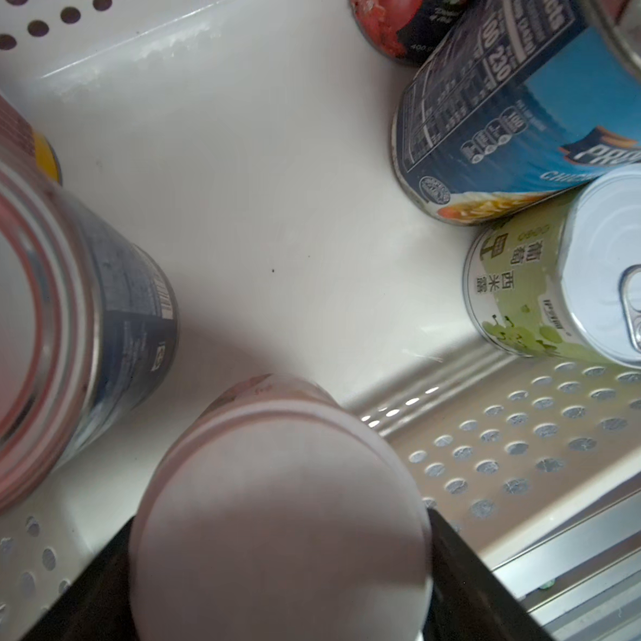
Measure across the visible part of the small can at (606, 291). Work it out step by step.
Real size ≈ 7.2 cm
Opposite edges: (564, 193), (640, 368)
Size in the image = √((640 − 564)² + (368 − 193)²) = 191 px
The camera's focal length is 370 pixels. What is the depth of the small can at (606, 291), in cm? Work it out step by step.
Distance = focal length × real size ÷ size in the image = 370 × 7.2 ÷ 191 = 13.9 cm
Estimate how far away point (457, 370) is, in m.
0.201
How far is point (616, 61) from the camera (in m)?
0.092
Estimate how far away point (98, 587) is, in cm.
6.9
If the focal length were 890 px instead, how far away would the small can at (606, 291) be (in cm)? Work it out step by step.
Distance = focal length × real size ÷ size in the image = 890 × 7.2 ÷ 191 = 33.5 cm
